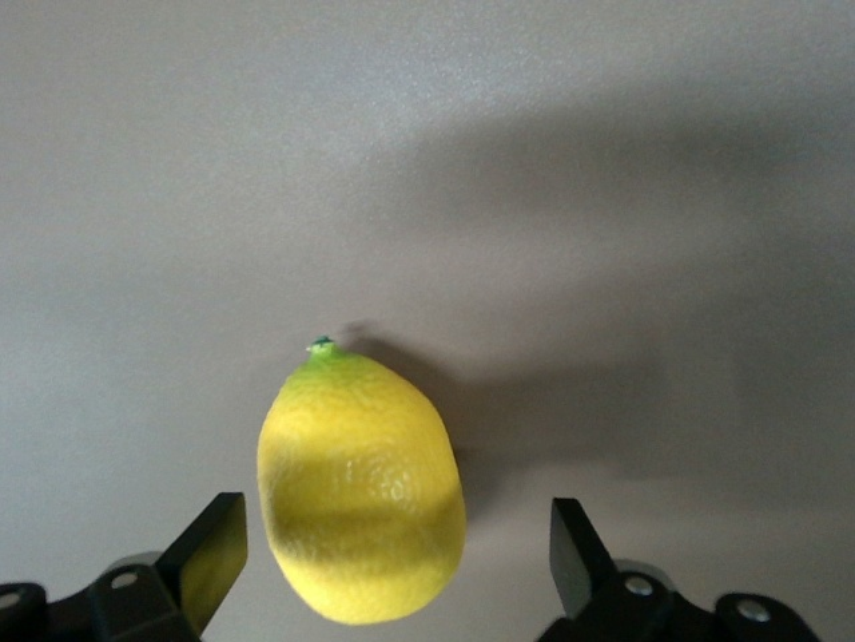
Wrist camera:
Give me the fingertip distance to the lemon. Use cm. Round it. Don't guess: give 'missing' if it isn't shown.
about 3 cm

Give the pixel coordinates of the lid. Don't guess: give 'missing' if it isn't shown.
missing

